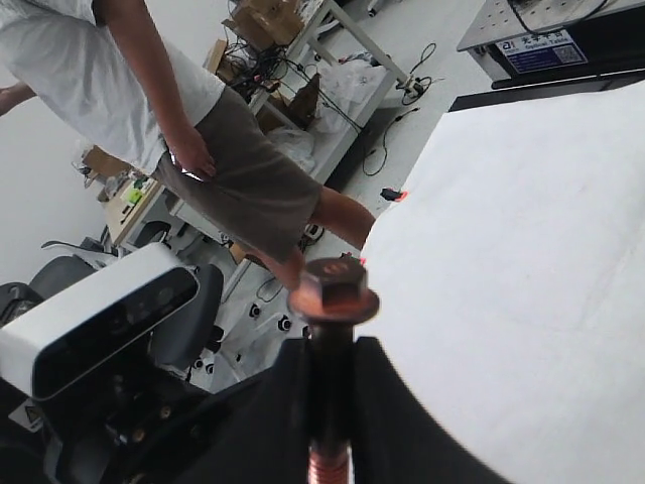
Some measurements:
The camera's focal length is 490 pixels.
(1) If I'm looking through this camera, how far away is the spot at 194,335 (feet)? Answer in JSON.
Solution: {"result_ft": 6.6}
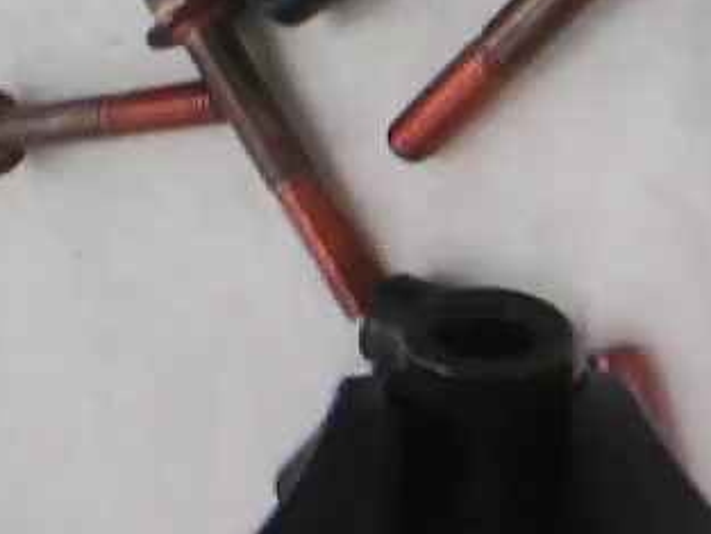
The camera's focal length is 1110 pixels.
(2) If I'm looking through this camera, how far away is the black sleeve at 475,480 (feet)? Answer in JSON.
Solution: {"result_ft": 0.3}
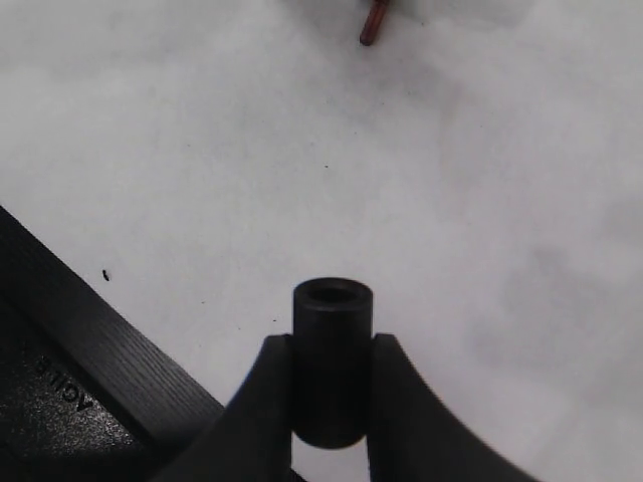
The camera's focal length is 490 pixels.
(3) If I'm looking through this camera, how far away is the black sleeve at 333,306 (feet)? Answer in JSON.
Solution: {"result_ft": 0.3}
